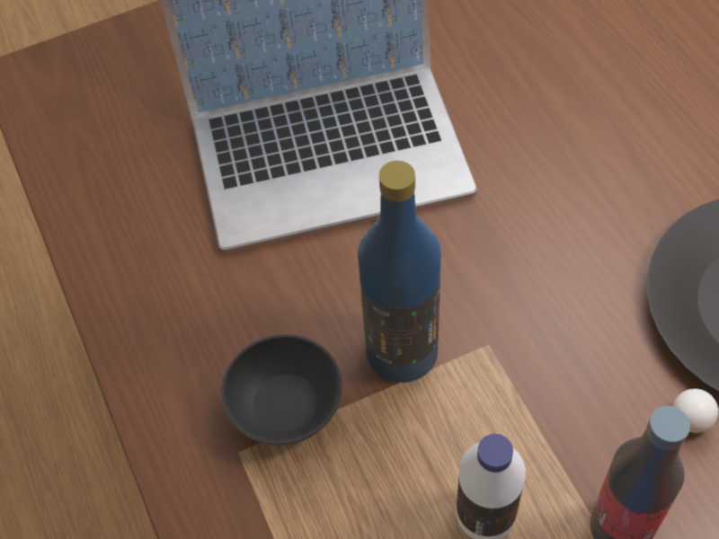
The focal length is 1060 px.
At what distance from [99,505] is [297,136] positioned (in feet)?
2.818

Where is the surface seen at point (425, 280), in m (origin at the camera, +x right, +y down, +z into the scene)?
(0.059, 0.010, 0.948)

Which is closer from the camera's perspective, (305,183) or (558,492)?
(558,492)

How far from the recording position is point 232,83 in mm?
1269

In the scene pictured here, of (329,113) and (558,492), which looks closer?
(558,492)

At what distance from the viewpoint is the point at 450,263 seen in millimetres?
1178

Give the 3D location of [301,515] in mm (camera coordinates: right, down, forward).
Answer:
(-56, 238, 1028)

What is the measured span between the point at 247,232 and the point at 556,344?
0.365m

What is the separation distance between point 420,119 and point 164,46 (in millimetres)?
361

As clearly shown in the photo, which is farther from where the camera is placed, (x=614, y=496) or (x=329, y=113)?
(x=329, y=113)

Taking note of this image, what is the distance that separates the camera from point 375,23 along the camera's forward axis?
1254mm

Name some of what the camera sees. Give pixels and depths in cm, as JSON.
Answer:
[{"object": "bottle", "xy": [400, 282], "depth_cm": 94.1}, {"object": "ball", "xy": [697, 409], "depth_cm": 102.4}, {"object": "laptop", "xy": [311, 111], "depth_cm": 129.1}]

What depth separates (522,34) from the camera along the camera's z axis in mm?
1363

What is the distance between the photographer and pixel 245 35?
122.4 cm

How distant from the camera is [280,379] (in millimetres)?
1104

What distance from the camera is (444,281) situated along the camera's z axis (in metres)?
1.165

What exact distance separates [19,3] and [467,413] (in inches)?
72.85

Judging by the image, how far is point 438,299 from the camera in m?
1.009
